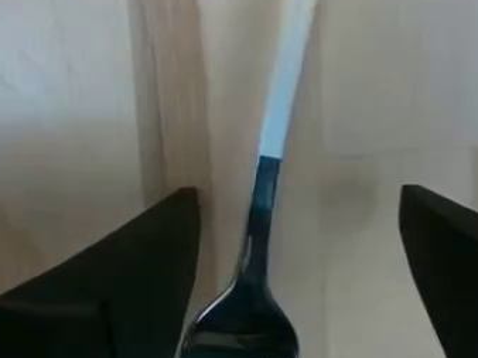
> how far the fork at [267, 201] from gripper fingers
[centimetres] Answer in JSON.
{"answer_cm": 0.7}
